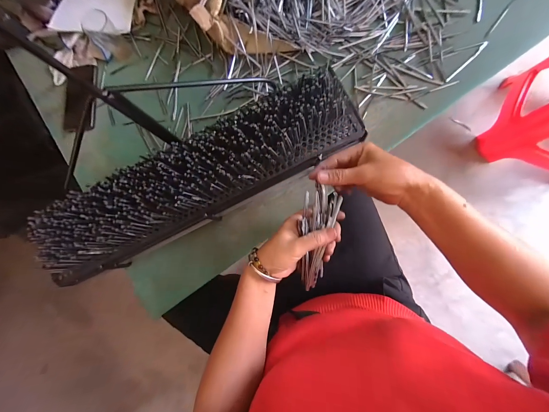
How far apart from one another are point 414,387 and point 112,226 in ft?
1.455

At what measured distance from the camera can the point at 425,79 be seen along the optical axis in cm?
45.5

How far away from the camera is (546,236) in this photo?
1515 millimetres

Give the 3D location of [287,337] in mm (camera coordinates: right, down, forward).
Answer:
(19, 191, 335)

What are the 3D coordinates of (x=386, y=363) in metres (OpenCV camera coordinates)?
(0.114, 0.159, 0.233)

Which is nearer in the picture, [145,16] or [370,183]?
[370,183]

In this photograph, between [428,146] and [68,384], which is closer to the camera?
[428,146]

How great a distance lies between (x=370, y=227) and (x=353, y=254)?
6.4cm

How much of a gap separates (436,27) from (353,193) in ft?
1.192

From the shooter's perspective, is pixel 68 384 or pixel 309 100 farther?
pixel 68 384

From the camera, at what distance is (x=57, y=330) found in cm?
133.1

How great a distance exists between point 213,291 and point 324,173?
400 mm

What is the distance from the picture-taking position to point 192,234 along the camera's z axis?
1.528 ft

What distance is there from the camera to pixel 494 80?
1.055 m

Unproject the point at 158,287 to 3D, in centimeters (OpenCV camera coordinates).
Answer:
(-23.9, 16.9, 47.6)

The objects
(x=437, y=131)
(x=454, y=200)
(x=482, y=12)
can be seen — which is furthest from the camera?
(x=437, y=131)

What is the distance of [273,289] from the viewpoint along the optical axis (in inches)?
13.56

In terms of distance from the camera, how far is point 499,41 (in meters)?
0.448

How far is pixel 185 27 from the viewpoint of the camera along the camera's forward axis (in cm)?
54.4

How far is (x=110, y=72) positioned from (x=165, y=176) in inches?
16.12

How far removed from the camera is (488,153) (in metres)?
0.986

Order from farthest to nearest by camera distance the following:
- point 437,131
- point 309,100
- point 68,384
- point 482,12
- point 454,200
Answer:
point 68,384 > point 437,131 > point 482,12 > point 309,100 > point 454,200

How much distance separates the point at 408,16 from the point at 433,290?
0.995m
